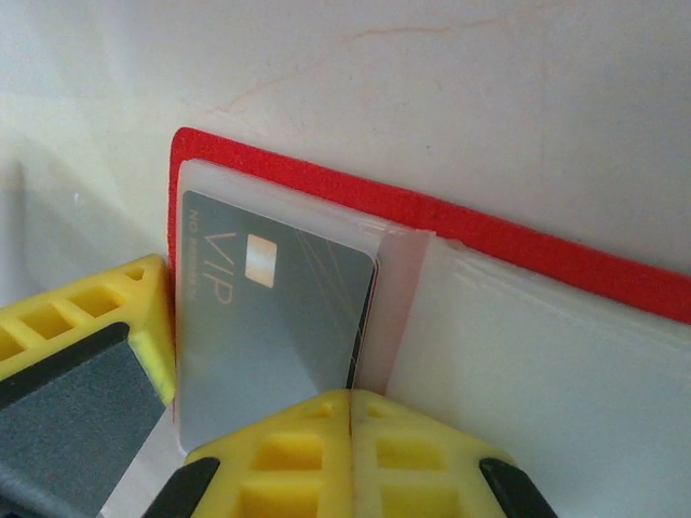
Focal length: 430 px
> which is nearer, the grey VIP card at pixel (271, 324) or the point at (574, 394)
the point at (574, 394)
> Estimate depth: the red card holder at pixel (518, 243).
2.8 in
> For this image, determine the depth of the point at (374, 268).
3.3 in
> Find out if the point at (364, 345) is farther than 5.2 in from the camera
no
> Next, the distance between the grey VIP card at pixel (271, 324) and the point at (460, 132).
2.4 in
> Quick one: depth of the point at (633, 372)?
2.6 in
